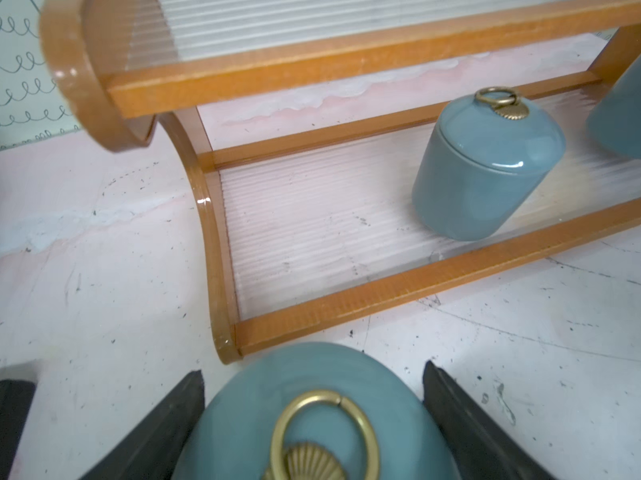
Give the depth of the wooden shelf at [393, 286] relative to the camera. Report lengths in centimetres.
Approximately 19.5 cm.
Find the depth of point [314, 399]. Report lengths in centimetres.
6.9 cm or so.
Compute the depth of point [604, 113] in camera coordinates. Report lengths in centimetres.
26.5 cm from the camera.
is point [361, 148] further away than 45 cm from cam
nope
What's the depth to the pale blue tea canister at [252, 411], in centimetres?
Maybe 7.2 cm.
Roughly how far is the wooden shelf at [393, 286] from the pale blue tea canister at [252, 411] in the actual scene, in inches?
About 5.6 in, straight-line.
